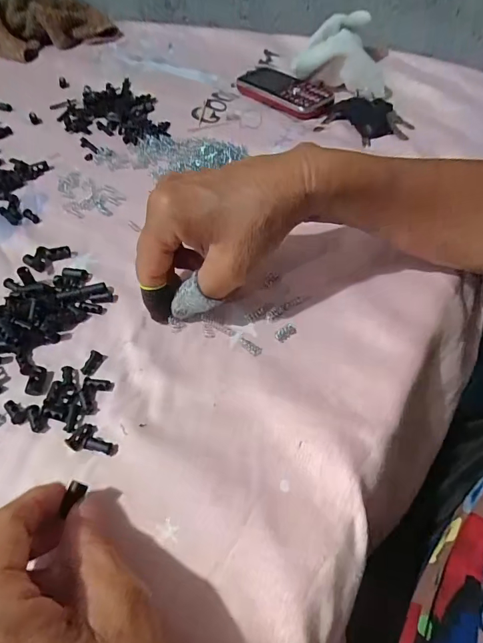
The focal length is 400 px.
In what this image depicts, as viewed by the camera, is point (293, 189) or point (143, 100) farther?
point (143, 100)

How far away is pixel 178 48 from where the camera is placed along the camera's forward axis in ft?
1.928

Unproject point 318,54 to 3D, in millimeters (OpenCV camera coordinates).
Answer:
(89, -308, 470)

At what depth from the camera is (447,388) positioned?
0.290m

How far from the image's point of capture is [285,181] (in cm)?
22.8

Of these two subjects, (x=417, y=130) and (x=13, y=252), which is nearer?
(x=13, y=252)

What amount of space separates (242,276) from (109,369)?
4.26 inches

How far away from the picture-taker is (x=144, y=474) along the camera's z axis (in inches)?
8.77

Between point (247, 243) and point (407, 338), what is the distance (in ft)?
0.405

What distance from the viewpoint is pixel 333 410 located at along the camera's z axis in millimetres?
237

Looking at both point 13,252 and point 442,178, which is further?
point 13,252

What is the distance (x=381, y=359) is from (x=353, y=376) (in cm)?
2.3

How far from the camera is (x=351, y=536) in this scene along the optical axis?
0.660 ft

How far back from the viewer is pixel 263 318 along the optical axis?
28.4 centimetres

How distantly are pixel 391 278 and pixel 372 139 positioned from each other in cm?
19.1

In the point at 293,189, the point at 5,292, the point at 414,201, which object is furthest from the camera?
the point at 5,292

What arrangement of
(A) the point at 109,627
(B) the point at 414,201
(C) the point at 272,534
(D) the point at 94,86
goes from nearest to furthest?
(A) the point at 109,627, (C) the point at 272,534, (B) the point at 414,201, (D) the point at 94,86

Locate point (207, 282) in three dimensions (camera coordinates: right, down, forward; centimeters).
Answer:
(-2.1, -2.4, 25.2)

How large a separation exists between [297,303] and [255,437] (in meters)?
0.105

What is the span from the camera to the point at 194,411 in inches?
9.60

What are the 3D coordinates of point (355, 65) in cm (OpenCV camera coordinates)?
(12.8, -28.6, 45.6)

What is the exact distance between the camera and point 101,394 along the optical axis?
10.10 inches

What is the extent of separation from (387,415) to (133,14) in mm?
1088
